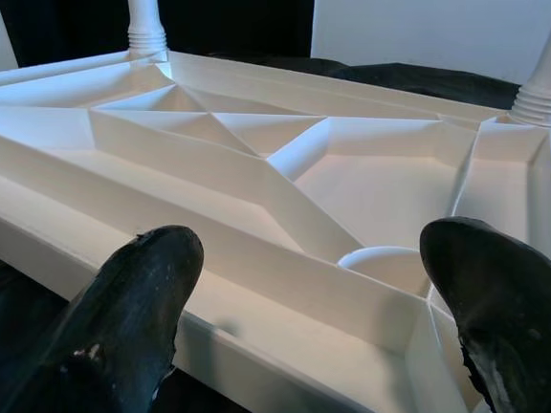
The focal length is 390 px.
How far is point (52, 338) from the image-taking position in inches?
2.38

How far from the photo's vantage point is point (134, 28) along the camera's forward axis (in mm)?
461

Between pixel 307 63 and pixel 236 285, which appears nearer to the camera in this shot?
pixel 236 285

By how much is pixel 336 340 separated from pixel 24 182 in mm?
198

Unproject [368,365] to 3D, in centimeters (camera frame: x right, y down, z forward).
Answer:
(3.3, 5.6, 13.6)

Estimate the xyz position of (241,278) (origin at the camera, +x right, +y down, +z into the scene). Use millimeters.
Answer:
(-15, 31, 167)

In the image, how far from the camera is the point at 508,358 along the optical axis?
66 mm

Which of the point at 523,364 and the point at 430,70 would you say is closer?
the point at 523,364

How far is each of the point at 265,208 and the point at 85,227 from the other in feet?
0.307

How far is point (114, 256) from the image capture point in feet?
0.254

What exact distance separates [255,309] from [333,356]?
3.6cm

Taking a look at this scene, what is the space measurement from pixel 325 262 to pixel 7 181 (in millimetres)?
202

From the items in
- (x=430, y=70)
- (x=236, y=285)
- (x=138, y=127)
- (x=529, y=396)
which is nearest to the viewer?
(x=529, y=396)

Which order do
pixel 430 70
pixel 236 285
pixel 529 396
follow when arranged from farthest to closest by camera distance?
pixel 430 70
pixel 236 285
pixel 529 396

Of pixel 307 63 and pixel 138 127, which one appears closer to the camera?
pixel 138 127

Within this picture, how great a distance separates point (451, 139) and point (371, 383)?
212mm

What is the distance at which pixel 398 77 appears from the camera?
0.589m

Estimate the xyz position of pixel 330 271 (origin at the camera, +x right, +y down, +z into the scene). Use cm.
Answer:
(2.0, 2.4, 14.2)

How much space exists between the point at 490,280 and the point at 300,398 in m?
0.062

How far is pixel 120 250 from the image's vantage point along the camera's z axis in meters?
0.080

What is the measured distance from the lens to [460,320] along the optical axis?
0.084 m

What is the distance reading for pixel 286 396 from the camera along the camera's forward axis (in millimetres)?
111

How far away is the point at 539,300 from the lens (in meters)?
0.064
